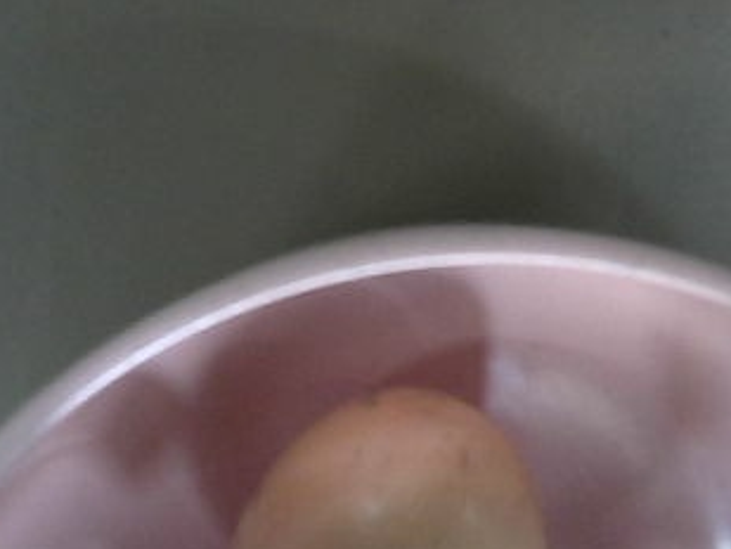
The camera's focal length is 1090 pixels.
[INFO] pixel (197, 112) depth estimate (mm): 155
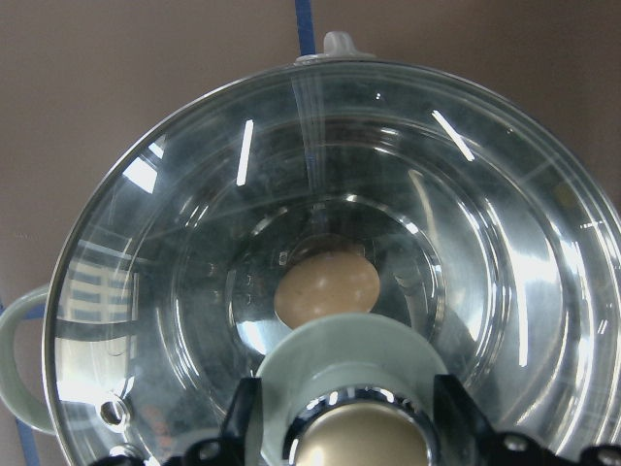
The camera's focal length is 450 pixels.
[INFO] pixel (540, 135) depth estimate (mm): 175
